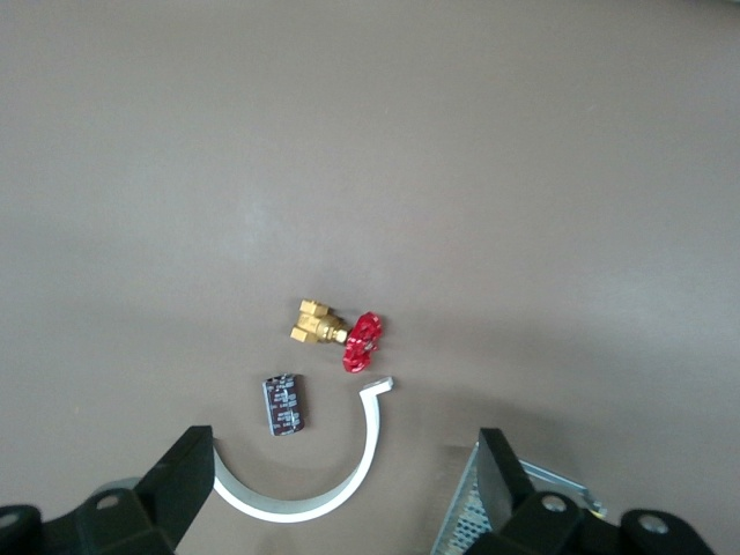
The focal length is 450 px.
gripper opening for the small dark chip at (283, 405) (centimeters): 2.9
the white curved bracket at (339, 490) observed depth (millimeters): 385
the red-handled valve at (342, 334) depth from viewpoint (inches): 14.7
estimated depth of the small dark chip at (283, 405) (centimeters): 37.8
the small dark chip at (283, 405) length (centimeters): 5.0
